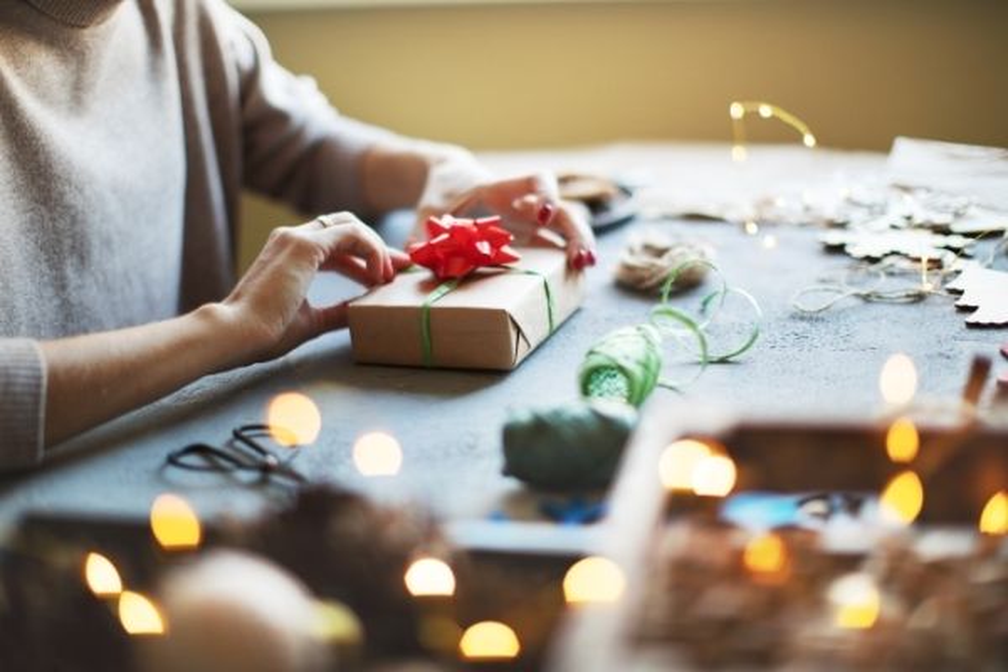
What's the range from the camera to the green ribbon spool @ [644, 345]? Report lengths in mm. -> 1150 millimetres
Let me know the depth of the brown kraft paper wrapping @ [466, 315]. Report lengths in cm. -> 121.7 centimetres
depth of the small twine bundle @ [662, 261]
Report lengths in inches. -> 54.6 inches
